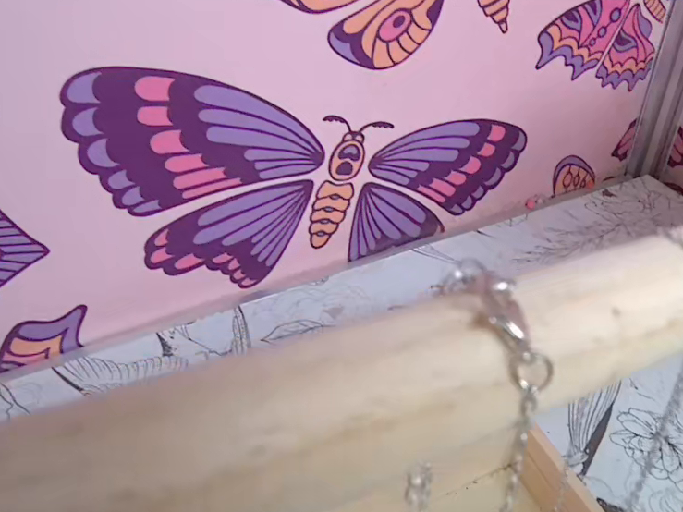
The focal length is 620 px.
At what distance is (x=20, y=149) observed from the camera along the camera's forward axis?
0.392 meters

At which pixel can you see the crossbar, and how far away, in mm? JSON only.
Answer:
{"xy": [208, 435], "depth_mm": 62}

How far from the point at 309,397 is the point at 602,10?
583 millimetres

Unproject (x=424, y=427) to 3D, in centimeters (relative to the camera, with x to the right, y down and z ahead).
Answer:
(0.9, 1.7, 6.7)

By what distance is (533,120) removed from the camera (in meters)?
0.566

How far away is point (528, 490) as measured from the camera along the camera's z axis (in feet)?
1.103

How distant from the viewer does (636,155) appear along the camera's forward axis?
0.666 meters

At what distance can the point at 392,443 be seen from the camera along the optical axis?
66mm

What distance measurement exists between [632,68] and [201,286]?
18.23 inches

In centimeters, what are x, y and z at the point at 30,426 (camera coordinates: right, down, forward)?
(-2.5, 1.4, 6.2)

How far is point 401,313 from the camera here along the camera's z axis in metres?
0.073

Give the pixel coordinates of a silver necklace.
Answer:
(514, 335)

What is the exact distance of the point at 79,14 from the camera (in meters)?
0.371

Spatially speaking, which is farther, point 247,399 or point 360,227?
point 360,227

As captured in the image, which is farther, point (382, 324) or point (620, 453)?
point (620, 453)

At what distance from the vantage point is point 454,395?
68mm

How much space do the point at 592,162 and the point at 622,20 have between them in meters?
0.145

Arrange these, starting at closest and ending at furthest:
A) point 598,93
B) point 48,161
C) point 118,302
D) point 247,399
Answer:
1. point 247,399
2. point 48,161
3. point 118,302
4. point 598,93
